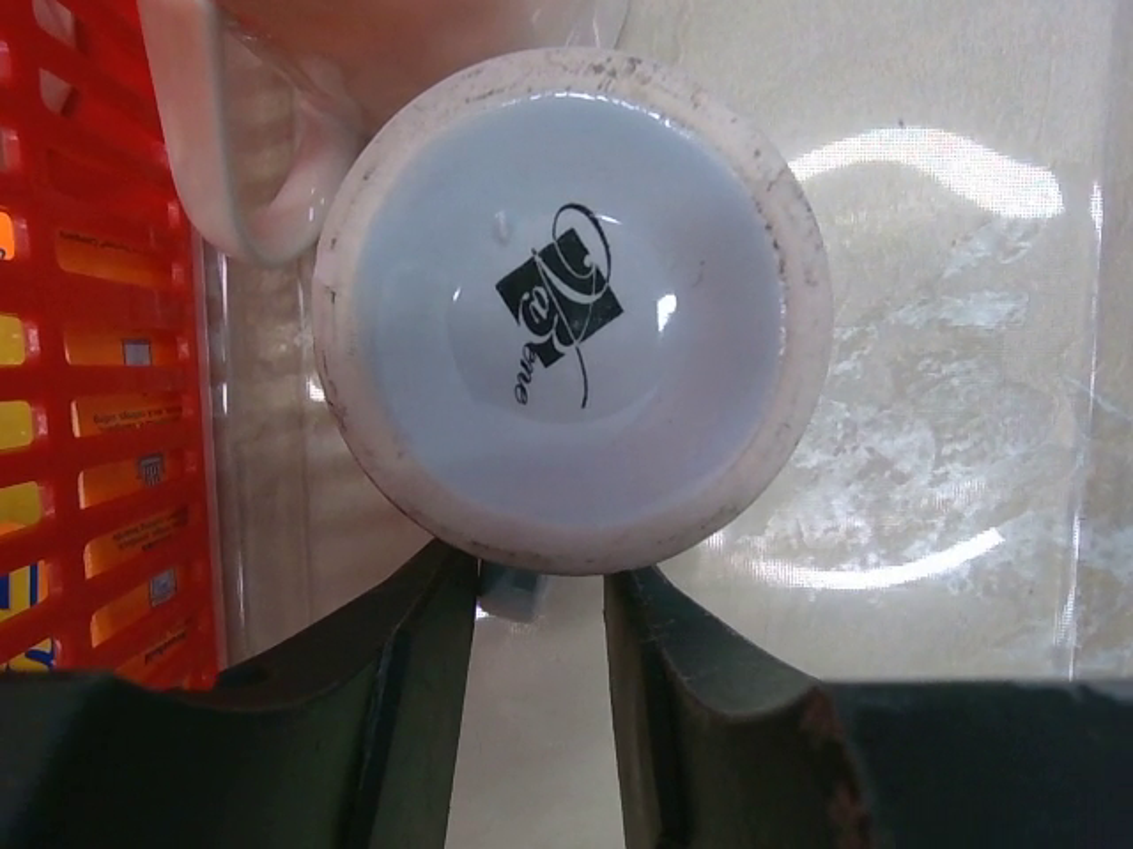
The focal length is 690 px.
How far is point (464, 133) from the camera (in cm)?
9.4
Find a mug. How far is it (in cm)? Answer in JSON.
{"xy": [572, 287], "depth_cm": 9.8}
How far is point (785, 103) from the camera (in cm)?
17.2
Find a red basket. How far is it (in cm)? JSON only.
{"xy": [108, 565], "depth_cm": 14.3}
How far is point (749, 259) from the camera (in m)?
0.093
